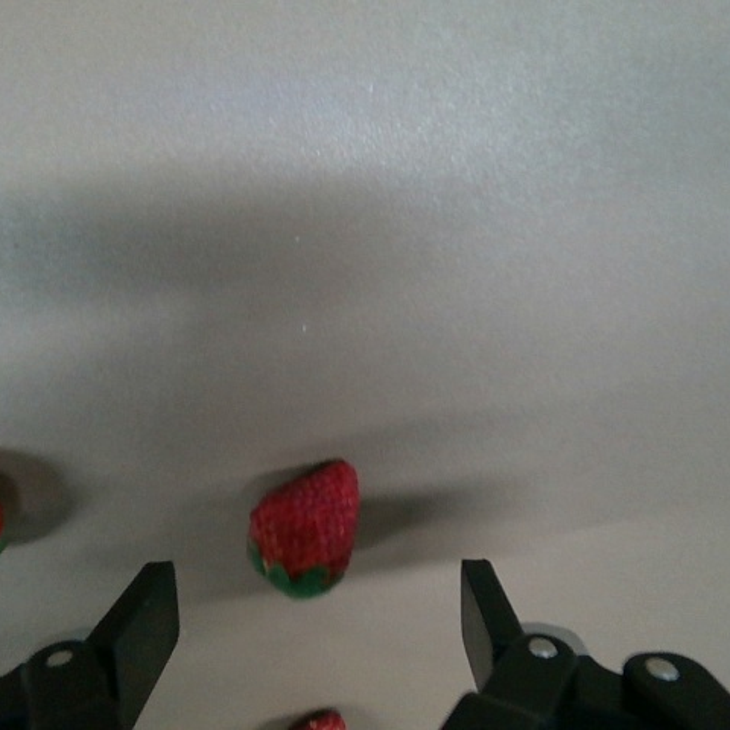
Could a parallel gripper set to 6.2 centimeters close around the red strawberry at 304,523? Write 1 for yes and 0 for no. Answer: 1
